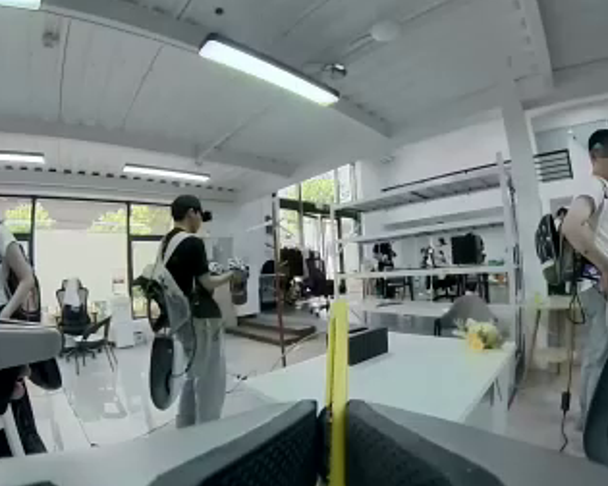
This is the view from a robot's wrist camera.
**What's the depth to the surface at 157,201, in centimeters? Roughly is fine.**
Around 540 cm.

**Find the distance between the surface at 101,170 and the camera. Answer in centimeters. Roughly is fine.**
Looks like 453 cm.

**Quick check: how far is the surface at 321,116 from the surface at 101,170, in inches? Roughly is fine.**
Close to 151 in.

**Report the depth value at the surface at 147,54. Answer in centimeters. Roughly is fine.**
207 cm from the camera.

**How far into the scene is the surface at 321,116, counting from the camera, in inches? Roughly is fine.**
The camera is 131 in from the surface at 321,116.

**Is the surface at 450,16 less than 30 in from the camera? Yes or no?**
no

